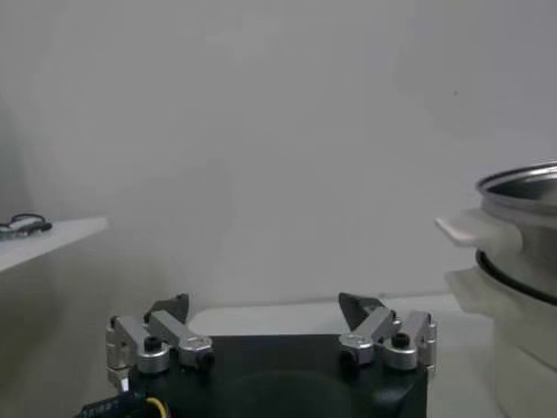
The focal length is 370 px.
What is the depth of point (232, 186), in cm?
66.5
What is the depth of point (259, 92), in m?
0.626
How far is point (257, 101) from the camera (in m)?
0.630
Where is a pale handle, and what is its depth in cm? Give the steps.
Position in the image: (473, 230)
Edge pixels: (436, 219), (522, 241)
Size in pixels = √((522 − 436)² + (241 − 219)²) = 89 px
Real size ≈ 7.6 cm
Distance = focal length × real size / size in pixels = 370 × 7.6 / 89 = 31.6 cm
